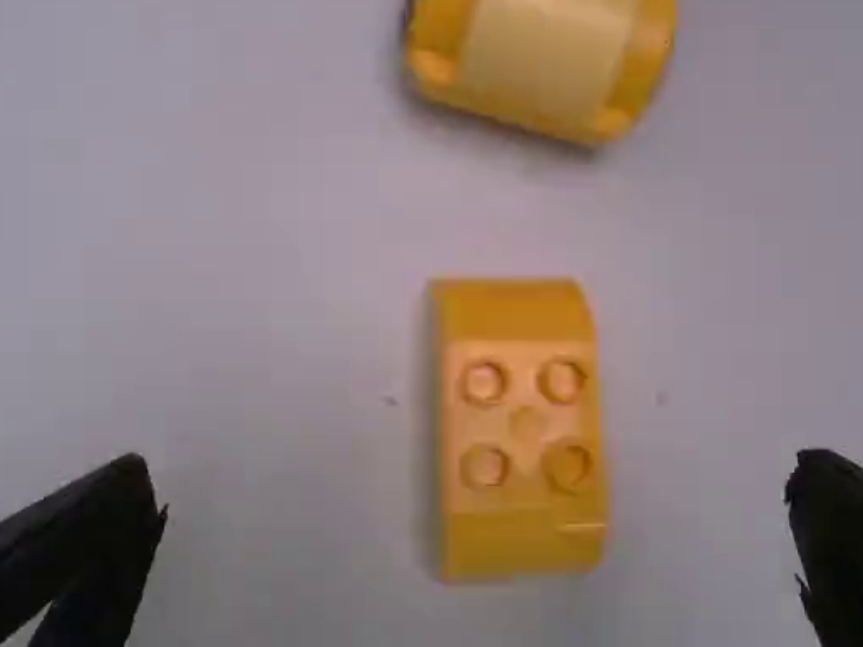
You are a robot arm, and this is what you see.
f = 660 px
What size is the yellow block along its longest edge? Use centimeters. Return JSON.
Answer: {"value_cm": 5.9}
narrower than 6 cm, the yellow block? Return JSON.
Answer: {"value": true}
